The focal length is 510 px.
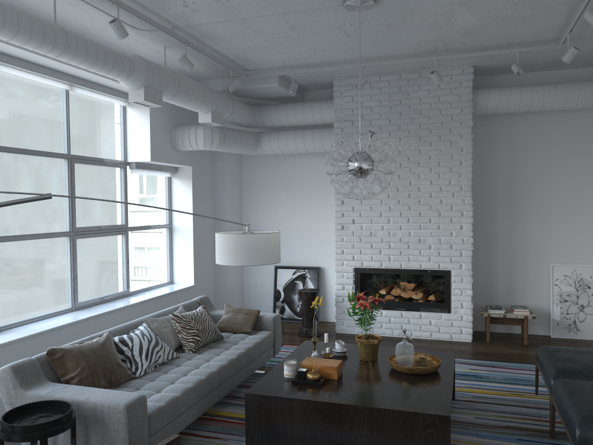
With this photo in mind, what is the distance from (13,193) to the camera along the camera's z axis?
2.53 meters

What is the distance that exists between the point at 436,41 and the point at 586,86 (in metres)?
1.97

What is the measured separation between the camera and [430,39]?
16.3 ft

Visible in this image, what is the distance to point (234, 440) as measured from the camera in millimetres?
3566

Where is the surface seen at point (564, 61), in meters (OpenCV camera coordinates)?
(2.42, -1.46, 4.64)

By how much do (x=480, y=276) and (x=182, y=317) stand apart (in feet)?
13.0

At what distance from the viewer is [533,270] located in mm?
6349

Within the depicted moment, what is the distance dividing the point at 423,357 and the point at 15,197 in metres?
21.1

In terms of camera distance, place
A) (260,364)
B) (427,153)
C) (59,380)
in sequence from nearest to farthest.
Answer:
(59,380) → (260,364) → (427,153)

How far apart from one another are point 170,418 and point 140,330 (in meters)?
1.03

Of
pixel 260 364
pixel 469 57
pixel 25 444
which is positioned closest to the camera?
pixel 25 444

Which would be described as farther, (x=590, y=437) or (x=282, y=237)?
(x=282, y=237)

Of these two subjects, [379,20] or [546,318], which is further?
[546,318]

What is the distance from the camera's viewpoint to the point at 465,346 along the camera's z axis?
5883mm

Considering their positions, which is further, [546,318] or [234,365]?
[546,318]

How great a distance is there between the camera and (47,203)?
21.9 metres

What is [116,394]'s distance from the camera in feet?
9.93

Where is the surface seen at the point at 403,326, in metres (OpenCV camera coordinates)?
(1.31, 1.27, 6.28)

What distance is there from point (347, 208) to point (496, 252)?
1964 mm

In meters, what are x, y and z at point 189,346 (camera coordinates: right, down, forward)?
(-0.91, 1.05, 4.33)

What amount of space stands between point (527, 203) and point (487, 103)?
4.45 feet

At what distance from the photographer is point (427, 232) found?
6.15 m

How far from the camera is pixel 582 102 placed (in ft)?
18.8
